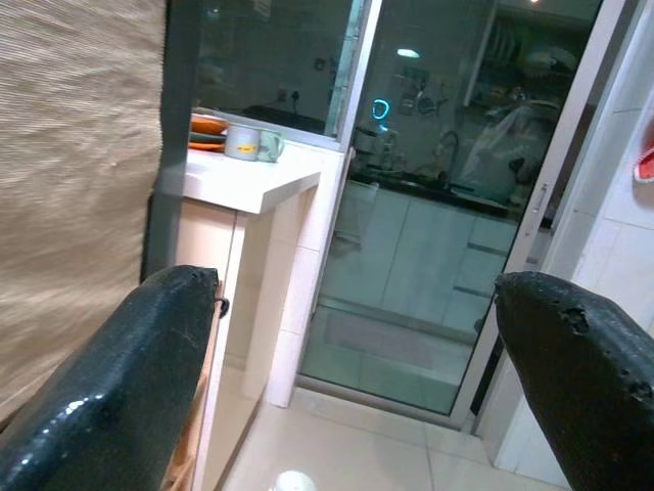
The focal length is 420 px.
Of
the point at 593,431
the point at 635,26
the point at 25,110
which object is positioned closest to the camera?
the point at 593,431

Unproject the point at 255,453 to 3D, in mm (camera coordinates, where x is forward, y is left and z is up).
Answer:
(1087, 184, -552)

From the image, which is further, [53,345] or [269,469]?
[269,469]

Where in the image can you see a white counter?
(257, 184)

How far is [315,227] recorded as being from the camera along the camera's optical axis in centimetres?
110.4

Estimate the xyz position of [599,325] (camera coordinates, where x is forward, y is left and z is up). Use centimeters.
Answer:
(6.8, -4.5, -1.4)

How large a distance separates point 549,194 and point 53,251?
3.898 feet

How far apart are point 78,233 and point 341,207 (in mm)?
979

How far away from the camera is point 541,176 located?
114.8 centimetres

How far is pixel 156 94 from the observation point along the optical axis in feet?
1.265

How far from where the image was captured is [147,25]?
13.85 inches

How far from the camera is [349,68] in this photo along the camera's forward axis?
3.714 ft

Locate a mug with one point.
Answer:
[243,141]

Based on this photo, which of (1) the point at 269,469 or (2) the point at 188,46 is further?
(1) the point at 269,469

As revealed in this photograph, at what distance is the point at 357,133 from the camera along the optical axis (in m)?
1.209

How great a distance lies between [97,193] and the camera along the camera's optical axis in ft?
1.106

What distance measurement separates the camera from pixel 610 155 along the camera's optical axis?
102.9 centimetres

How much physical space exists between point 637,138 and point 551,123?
0.209 m

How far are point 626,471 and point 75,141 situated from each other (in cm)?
34.6
